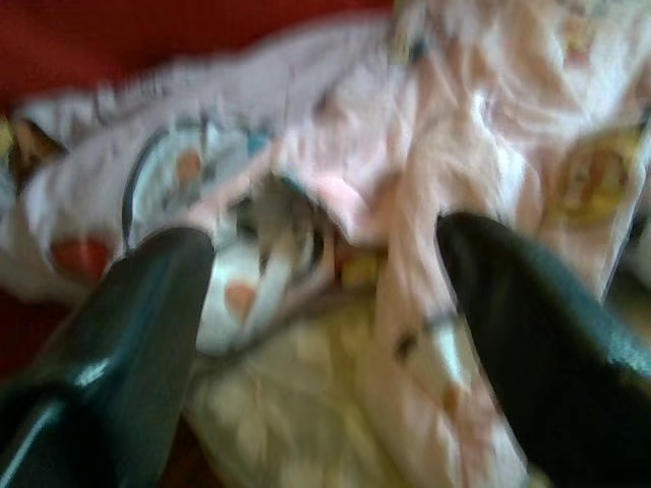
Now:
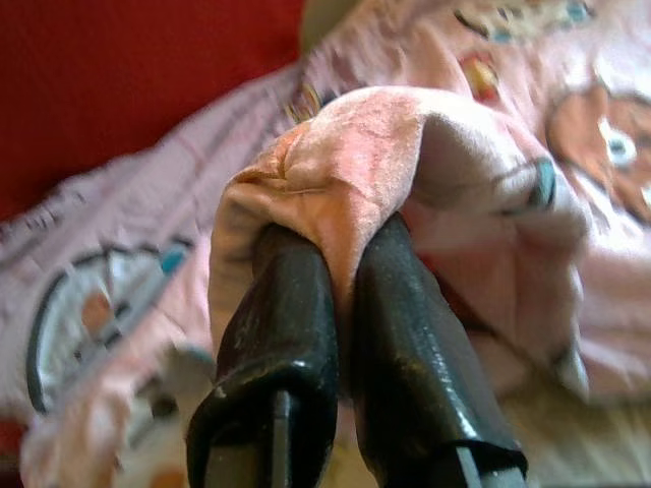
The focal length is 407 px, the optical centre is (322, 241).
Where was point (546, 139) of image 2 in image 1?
[637, 94]
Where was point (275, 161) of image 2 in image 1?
moved
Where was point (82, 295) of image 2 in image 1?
[179, 152]
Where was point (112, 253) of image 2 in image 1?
[210, 124]
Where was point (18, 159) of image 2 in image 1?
[146, 30]
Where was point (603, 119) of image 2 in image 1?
out of view
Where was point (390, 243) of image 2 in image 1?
moved
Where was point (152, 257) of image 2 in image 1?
[243, 135]
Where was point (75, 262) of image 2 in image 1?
[177, 126]
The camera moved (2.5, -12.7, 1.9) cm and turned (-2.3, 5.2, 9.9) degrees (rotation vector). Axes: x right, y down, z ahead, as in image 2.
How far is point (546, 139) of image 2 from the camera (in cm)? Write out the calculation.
Same point in image 1: (637, 94)
Lens distortion: small
Corrected for the turn = (637, 94) rotated by (2.3, -5.2, -9.9) degrees = (557, 38)
Shift in y = 38 − 139 = -101 px
Pixels from centre = 38 − 241 = -203 px
Depth = (focal length × move down − pixels from centre × move ahead) ÷ shift = (407 × (-12.7) − (-203) × 1.9) ÷ (-101) = (-5168.9 − (-385.7)) ÷ (-101) = -4783.2 ÷ (-101) = 47.4 cm
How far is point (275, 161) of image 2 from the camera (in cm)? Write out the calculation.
Same point in image 1: it moved, so can't triangulate
Estimated depth ≈ 9.0 cm
